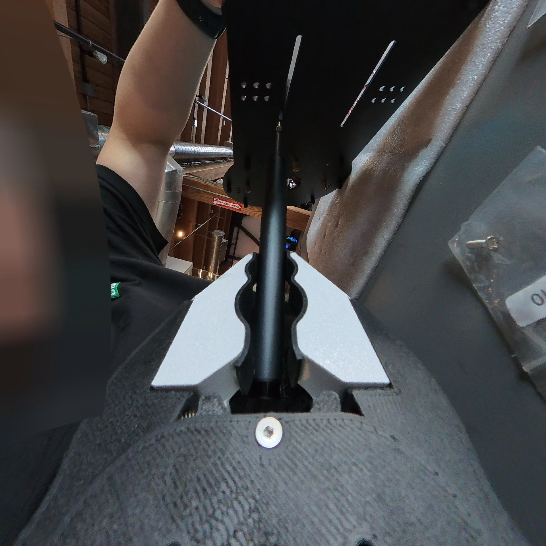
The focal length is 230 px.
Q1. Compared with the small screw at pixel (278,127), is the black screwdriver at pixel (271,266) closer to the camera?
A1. Yes.

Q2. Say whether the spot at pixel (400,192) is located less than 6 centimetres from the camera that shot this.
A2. No.

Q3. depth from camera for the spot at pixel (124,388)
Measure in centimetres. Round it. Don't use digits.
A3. Six centimetres.

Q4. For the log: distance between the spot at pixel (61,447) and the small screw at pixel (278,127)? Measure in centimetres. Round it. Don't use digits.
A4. Twenty-eight centimetres.

